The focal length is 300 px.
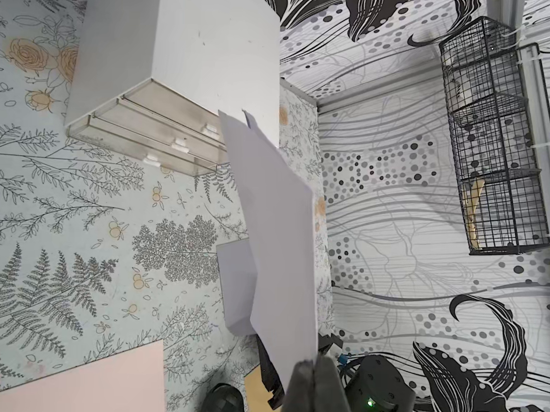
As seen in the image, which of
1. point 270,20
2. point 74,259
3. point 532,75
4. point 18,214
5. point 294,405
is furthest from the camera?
point 532,75

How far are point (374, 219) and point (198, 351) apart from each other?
48.7cm

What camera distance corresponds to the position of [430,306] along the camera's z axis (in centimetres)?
64.7

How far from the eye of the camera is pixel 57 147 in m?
0.318

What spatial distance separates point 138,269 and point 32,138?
0.508 ft

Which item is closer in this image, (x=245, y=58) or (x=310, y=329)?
(x=310, y=329)

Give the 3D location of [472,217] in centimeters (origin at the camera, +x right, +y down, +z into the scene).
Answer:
(33.0, 1.8, 47.7)

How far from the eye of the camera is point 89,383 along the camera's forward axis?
319mm

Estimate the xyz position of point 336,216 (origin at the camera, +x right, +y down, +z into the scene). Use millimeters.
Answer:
(166, 25, 793)

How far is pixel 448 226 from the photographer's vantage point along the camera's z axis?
62.9cm

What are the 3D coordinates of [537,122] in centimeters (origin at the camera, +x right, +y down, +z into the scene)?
(48.5, -14.4, 51.2)

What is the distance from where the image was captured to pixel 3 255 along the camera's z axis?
0.281 metres

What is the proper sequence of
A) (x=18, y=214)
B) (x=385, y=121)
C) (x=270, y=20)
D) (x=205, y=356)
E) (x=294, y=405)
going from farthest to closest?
(x=385, y=121)
(x=205, y=356)
(x=270, y=20)
(x=18, y=214)
(x=294, y=405)

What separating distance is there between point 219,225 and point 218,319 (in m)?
0.123

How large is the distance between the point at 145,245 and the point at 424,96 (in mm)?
632

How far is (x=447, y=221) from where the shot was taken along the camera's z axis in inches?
24.81

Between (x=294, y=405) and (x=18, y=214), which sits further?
(x=18, y=214)

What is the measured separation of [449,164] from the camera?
630mm

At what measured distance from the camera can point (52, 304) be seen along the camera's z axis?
303 millimetres

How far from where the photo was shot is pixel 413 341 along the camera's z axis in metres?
0.668

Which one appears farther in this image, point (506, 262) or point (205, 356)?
point (506, 262)

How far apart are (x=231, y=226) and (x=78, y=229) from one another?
203 millimetres

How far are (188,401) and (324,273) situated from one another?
1.254ft
